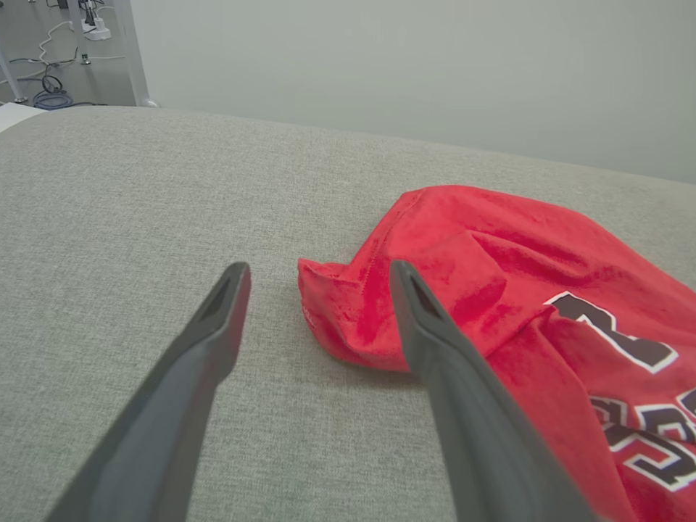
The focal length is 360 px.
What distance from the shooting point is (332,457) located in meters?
0.173

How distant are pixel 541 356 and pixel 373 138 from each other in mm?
298

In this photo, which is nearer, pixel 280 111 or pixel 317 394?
pixel 317 394

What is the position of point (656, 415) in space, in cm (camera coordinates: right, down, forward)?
(13.3, 6.7, 16.5)

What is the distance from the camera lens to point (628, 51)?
54.7 cm

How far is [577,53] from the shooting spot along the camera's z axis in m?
0.549

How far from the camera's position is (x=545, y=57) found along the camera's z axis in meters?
0.554

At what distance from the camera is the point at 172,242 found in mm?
234

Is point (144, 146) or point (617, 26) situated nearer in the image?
point (144, 146)

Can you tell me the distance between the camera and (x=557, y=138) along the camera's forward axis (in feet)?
2.145

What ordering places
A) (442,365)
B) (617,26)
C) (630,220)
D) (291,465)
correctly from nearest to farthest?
1. (442,365)
2. (291,465)
3. (630,220)
4. (617,26)

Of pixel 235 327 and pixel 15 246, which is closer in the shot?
pixel 235 327

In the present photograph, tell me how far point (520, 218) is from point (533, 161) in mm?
212

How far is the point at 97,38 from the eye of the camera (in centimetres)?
136.4

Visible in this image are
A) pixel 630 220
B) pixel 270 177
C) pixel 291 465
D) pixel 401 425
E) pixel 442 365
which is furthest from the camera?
pixel 630 220

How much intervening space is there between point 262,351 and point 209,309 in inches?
4.71

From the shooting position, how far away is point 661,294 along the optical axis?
248 mm

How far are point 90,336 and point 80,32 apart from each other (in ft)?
5.268

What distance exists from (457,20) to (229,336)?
599 millimetres

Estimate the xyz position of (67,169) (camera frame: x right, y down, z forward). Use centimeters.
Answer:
(-23.9, -7.9, 27.2)

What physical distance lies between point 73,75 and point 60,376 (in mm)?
1491

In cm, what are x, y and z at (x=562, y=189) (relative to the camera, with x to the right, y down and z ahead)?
(22.0, -7.4, 38.5)

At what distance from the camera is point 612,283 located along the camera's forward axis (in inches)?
9.97
